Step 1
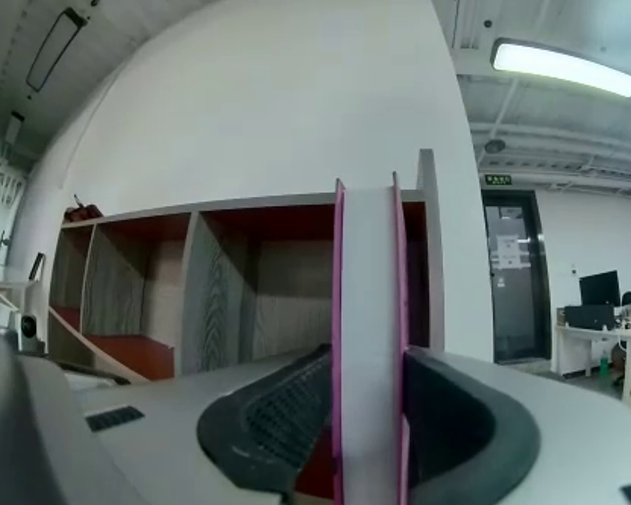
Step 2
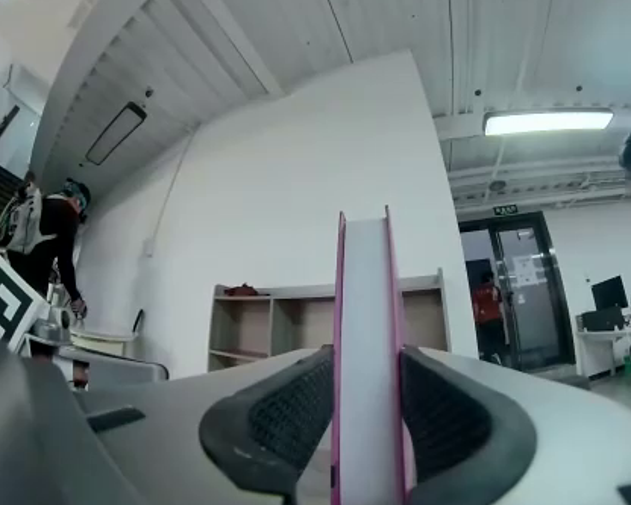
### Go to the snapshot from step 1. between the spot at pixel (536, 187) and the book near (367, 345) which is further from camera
spot at pixel (536, 187)

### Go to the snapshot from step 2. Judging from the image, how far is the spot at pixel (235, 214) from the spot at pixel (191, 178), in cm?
73.5

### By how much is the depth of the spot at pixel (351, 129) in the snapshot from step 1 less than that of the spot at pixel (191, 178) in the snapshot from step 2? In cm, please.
128.2

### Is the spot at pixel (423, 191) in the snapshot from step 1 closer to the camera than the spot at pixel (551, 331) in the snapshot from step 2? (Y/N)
Y

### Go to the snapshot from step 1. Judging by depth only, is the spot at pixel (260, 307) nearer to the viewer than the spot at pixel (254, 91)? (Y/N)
Y

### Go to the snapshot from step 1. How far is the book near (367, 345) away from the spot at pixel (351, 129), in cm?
37.3

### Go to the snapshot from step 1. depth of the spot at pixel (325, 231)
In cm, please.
28.7

